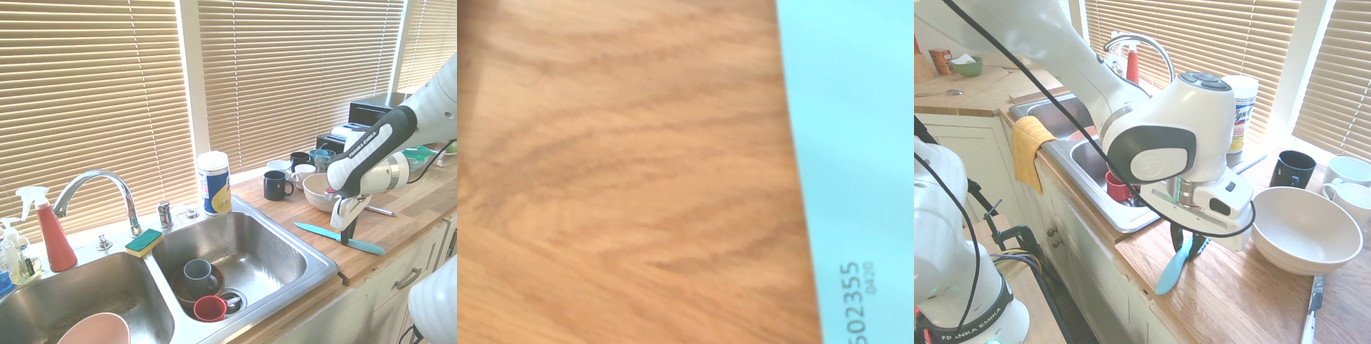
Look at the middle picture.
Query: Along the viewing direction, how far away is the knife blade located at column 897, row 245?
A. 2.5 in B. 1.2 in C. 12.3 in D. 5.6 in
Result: D
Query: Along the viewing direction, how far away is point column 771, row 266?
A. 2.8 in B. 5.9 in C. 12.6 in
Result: B
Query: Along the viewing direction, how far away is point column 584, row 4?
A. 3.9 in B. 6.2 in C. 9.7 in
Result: B
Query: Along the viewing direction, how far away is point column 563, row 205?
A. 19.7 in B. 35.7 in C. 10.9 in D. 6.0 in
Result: D
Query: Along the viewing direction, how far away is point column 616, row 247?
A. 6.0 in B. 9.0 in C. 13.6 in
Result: A
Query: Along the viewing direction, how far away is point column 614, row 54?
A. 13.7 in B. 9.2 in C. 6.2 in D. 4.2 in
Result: C
